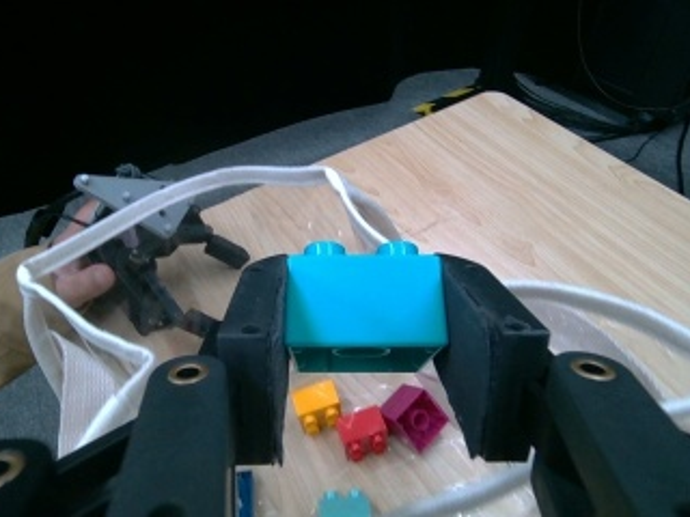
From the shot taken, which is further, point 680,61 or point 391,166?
point 680,61

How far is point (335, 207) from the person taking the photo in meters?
0.503

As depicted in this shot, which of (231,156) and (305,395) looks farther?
(231,156)

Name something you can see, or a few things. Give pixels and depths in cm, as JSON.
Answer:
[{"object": "teal brick", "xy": [361, 304], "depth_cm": 9.4}]

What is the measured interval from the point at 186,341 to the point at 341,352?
1.105 feet

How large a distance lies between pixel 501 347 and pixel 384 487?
11.06 inches

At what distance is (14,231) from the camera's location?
140.7 centimetres

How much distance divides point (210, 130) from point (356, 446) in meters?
1.274

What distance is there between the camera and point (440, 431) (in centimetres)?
33.8

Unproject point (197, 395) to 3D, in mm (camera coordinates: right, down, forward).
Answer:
(-20, 19, 63)

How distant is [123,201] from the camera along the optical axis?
0.316m

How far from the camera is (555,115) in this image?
1.617 meters

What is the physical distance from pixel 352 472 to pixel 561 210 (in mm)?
327

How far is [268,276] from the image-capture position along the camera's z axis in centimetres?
8.9

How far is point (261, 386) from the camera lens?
0.072 m

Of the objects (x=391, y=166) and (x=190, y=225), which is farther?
(x=391, y=166)

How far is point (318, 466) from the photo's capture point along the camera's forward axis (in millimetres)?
327

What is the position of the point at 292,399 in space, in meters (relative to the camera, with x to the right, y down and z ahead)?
(-0.041, 0.108, 0.357)
